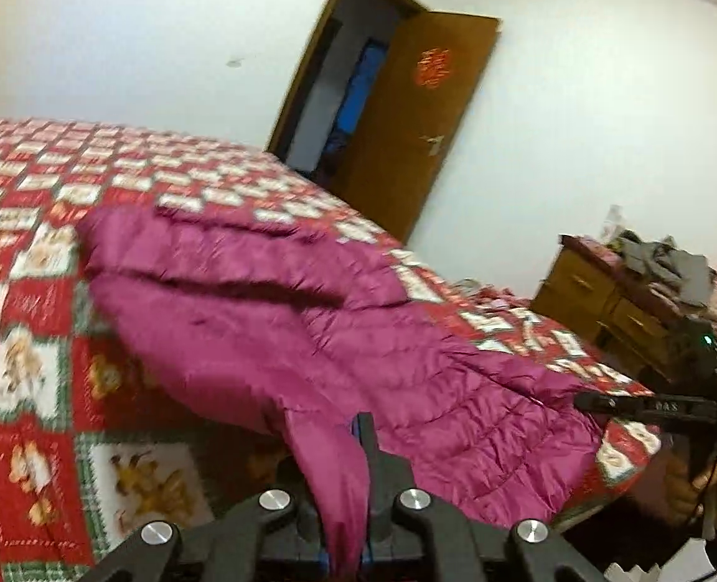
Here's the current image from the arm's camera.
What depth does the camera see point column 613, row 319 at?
~46 in

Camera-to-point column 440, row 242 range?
~99 in

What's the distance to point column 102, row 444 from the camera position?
~8 in

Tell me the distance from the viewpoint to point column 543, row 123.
~75 in

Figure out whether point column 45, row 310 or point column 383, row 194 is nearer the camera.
point column 45, row 310

